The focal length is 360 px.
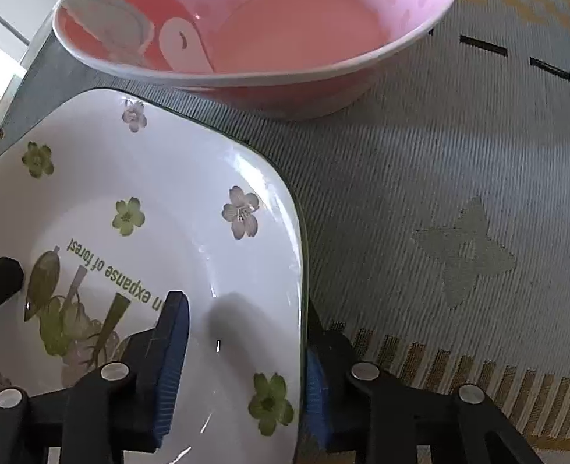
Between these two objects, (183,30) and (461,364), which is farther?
(183,30)

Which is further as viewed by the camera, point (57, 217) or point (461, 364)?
point (57, 217)

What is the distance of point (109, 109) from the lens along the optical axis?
0.12 meters

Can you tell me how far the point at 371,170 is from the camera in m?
0.12

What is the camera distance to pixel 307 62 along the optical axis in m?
0.13

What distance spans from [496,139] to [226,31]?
12.2 centimetres

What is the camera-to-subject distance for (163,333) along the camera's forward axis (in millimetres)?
91

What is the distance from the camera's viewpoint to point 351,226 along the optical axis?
11.9cm

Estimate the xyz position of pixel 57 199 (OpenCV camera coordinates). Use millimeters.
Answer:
(-97, -13, 132)

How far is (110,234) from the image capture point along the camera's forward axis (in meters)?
0.13

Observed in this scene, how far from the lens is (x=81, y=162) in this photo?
0.420ft

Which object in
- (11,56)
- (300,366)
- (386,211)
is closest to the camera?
(300,366)

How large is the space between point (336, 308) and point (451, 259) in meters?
0.04

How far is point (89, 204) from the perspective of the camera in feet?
0.43

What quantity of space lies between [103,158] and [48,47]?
4.59 inches

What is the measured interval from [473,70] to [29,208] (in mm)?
196

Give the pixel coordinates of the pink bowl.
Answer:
(287, 2)

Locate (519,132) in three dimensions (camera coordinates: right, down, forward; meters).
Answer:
(0.088, -0.034, 0.109)
